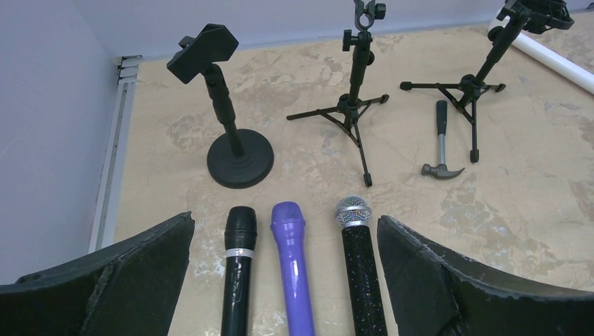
Lateral offset, tool tip to the tripod stand at (354,85)?
3.3 inches right.
How far am I from the silver grille at (353,211), measured at the fingertips?
Approx. 10.8 inches.
The round-base stand at (239,158) on the left side of the tool?
Yep.
how far in front of the tool tip is the tripod stand at (354,85), along the approach
Approx. 11.6 inches.
Quick one: fingertip distance to the small hammer at (441,144)?
Approx. 17.3 inches.
Tool tip moves 20 inches along its heading. Still short of the round-base stand at (239,158) afterwards?
Nope.
